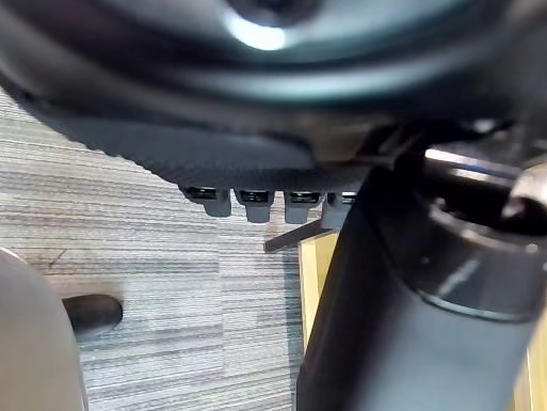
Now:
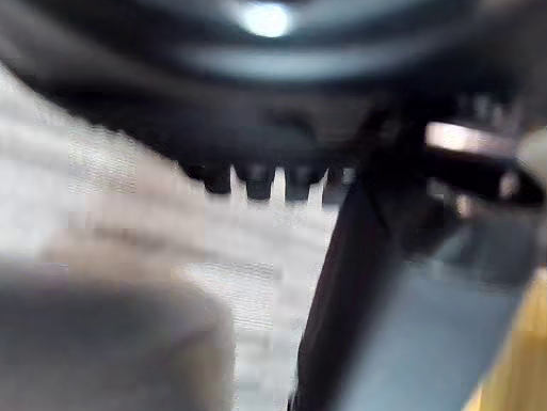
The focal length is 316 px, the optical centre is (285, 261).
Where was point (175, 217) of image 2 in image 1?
[84, 213]
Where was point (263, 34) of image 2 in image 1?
moved
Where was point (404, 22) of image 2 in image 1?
on the gripper
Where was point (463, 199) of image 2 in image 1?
on the gripper
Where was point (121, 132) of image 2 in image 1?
on the gripper
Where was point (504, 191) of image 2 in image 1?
on the gripper
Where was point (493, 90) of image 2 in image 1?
on the gripper
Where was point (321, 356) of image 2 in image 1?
on the gripper
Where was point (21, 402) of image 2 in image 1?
out of view
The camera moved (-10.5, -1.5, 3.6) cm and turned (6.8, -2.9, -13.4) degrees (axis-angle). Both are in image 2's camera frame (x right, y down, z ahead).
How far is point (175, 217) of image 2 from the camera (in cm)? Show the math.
Match in image 1: (84, 213)
Lens distortion: small
Corrected for the turn = (84, 213) rotated by (-6.8, 2.9, 13.4) degrees = (121, 210)
Parallax in x = 121 − 175 = -54 px
Pixels from centre = 121 − 285 = -164 px
Depth = (focal length × move right − pixels from centre × move ahead) / parallax = (316 × (-10.5) − (-164) × 3.6) / (-54) = (-3318 − (-590.4)) / (-54) = -2727.6 / (-54) = 50.5 cm
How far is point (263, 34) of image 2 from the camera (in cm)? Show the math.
Match in image 1: it moved, so can't triangulate
Depth ≈ 4.5 cm
